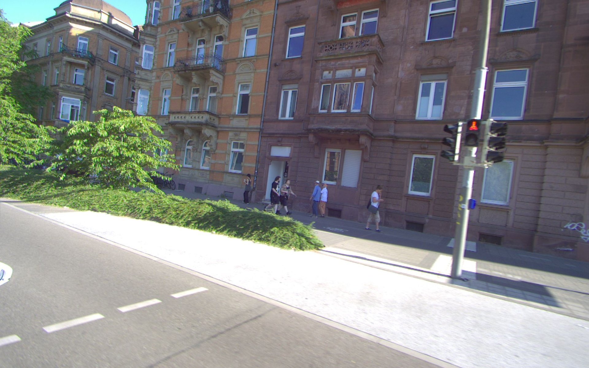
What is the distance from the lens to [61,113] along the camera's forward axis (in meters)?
31.8

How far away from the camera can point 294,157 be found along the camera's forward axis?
58.1 ft

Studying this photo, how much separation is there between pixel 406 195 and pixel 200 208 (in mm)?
9787

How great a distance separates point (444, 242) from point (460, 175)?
3.26 metres

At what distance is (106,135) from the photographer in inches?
372

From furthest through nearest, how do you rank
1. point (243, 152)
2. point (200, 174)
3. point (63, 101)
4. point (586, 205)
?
1. point (63, 101)
2. point (200, 174)
3. point (243, 152)
4. point (586, 205)

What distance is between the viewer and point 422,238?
12.3 metres

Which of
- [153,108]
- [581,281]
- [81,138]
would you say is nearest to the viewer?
[581,281]

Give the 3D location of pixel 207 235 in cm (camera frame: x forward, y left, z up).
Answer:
(788, 229, -108)

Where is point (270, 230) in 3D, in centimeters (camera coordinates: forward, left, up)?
(786, 65, -96)

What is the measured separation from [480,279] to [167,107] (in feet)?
81.0

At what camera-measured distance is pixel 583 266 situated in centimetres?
1009

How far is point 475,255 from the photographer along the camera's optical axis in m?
9.61

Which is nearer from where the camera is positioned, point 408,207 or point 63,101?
point 408,207

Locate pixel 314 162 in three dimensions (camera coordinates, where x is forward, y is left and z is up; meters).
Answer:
(16.75, -1.01, 1.59)

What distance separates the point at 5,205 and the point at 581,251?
19.3 m

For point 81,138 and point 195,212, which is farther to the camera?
point 81,138

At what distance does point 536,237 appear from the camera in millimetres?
11693

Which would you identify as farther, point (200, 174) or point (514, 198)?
point (200, 174)

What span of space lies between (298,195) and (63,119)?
97.6ft

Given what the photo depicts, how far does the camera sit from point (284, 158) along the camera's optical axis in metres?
18.0

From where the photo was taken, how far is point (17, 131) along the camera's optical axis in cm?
1418

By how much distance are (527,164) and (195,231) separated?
12836 mm
